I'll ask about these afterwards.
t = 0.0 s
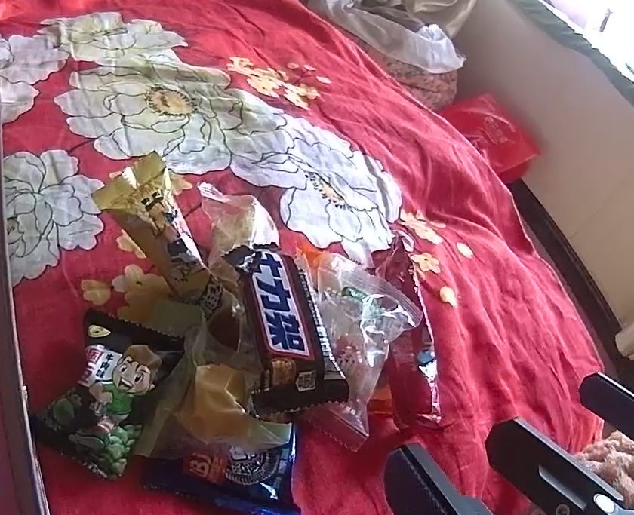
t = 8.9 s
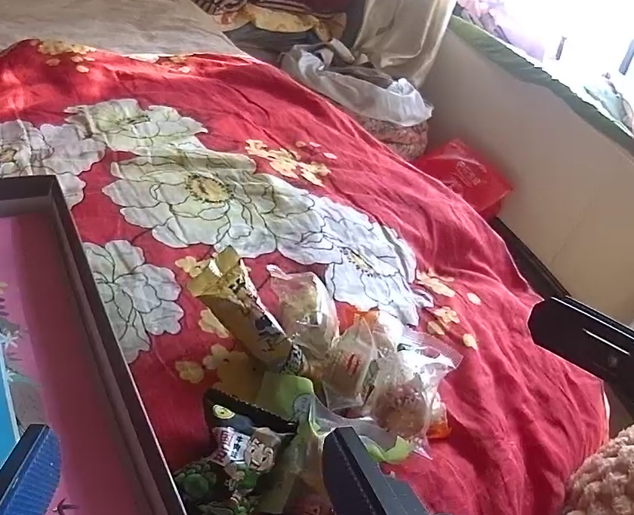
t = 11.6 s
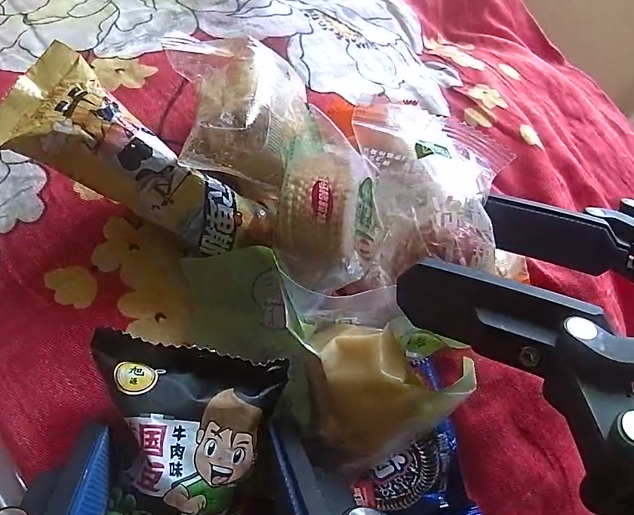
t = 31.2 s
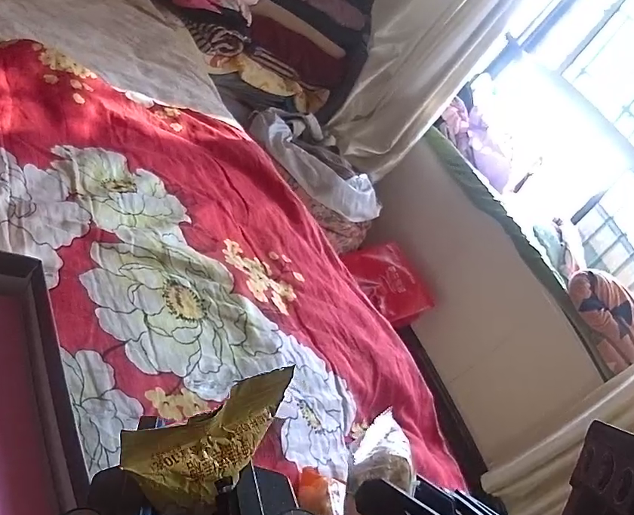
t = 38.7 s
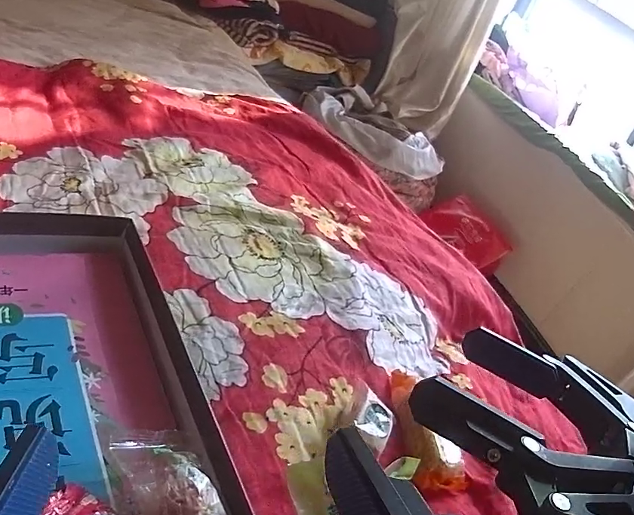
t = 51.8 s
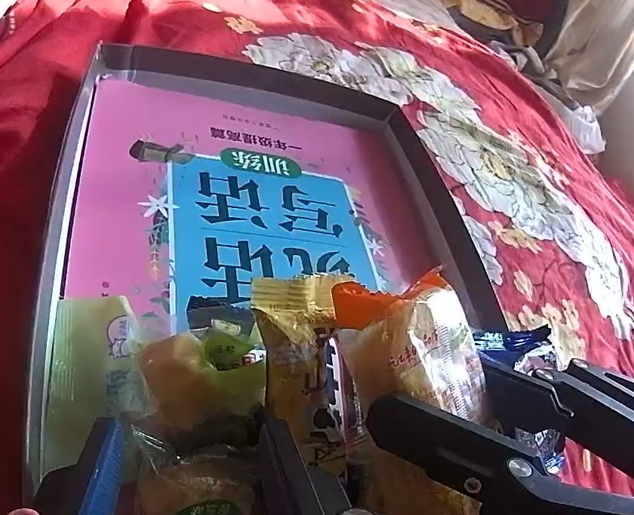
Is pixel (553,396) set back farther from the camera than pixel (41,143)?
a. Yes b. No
b

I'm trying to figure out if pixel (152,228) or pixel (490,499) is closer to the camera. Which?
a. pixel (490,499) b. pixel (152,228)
a

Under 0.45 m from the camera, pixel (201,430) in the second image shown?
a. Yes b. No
a

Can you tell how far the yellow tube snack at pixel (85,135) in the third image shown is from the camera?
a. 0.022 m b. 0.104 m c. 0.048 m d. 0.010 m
b

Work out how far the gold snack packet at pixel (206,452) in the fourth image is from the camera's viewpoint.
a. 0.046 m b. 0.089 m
b

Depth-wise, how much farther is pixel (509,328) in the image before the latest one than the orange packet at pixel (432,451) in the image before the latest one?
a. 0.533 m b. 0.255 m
b

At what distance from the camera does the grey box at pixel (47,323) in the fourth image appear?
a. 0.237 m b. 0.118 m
a

